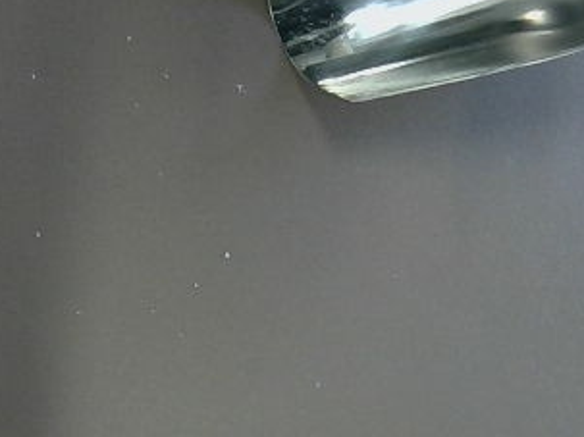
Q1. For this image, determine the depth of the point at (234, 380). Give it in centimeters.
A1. 34.5 cm.

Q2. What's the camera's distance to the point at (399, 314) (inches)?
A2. 13.8 in.

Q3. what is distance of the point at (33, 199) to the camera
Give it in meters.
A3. 0.335 m.

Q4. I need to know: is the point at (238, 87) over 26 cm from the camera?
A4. Yes.

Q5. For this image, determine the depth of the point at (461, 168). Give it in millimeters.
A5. 349 mm.

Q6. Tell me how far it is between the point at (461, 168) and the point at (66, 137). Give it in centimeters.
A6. 15.1 cm.

